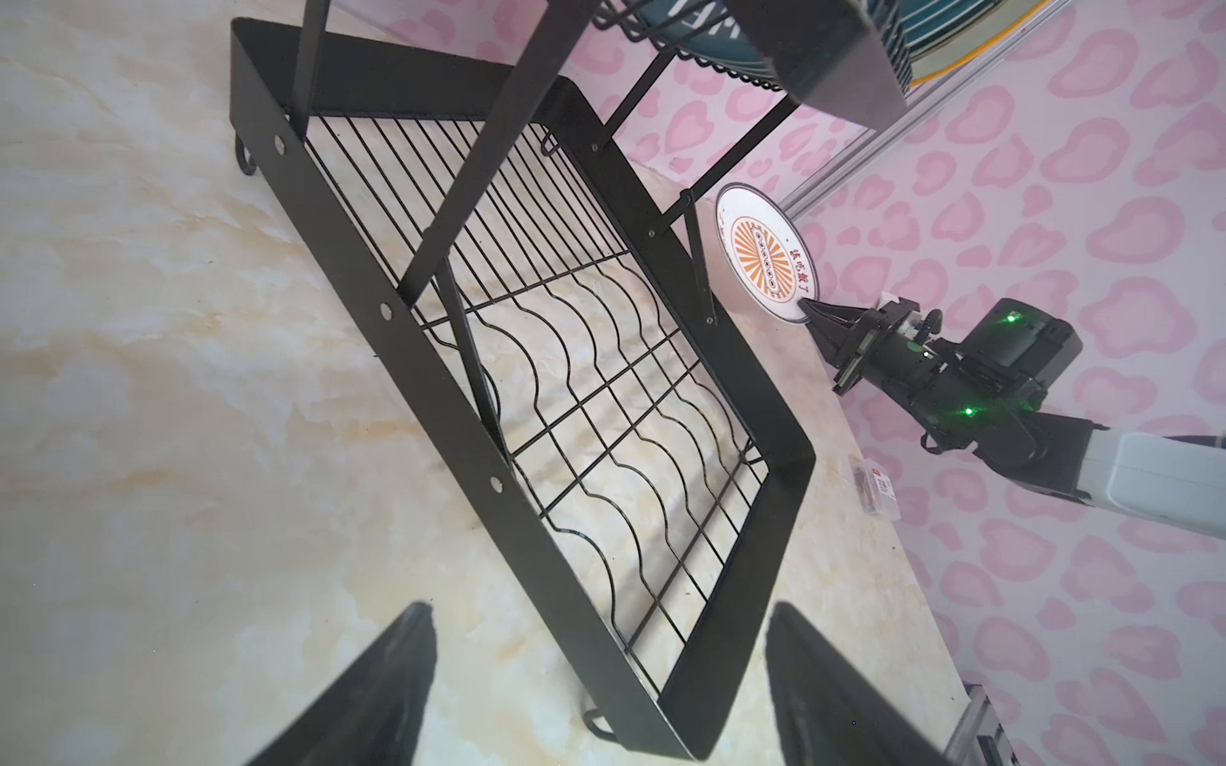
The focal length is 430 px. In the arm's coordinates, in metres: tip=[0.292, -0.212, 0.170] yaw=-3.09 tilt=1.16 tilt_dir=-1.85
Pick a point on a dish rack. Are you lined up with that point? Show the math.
Dish rack: at (581, 378)
Spot straight below the gripper: (387, 663)
Offset right in the picture ≈ 0.089 m
Offset up in the picture ≈ 0.172 m
Picture right, in the arm's axes = (cos(yaw), sin(yaw)) = (cos(-3.09), sin(-3.09)) = (-0.999, -0.052)
Picture up, in the arm's axes = (-sin(yaw), cos(yaw)) = (0.052, -0.999)
Move = offset right × picture right + offset up × picture up = 0.089 × (-0.999, -0.052) + 0.172 × (0.052, -0.999) = (-0.080, -0.176) m
Goal = tip + move = (0.292, -0.212) + (-0.080, -0.176) = (0.212, -0.388) m
Distance to move = √((-0.080)² + (-0.176)²) = 0.193 m
Lined up (within 0.02 m)? 0.193 ≥ 0.02, so no
